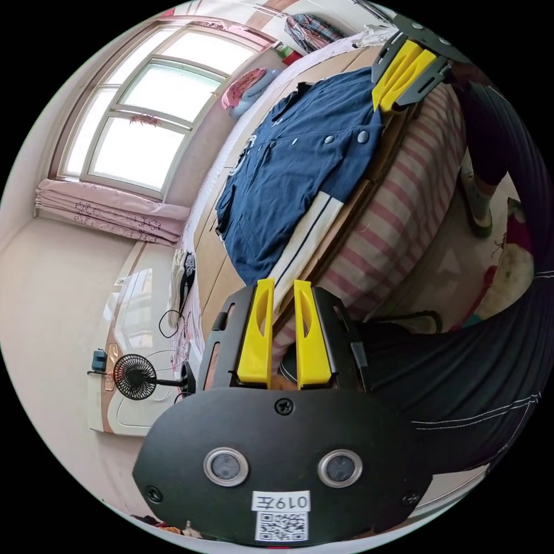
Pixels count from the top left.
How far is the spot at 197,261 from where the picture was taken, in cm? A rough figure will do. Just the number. 79
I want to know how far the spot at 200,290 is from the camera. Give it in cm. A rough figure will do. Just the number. 61
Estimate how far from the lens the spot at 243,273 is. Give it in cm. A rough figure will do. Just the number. 30
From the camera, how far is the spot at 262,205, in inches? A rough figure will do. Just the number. 12
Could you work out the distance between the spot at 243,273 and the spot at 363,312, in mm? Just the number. 241
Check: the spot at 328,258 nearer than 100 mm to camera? No.
